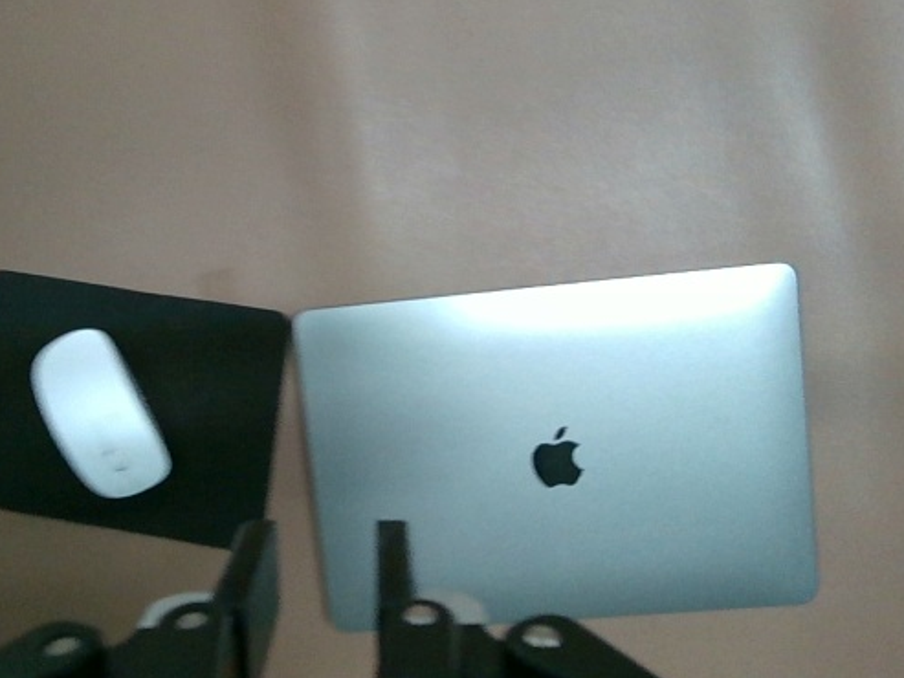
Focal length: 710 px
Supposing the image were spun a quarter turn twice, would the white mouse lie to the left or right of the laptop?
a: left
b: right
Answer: b
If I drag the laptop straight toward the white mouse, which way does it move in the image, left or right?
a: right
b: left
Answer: b
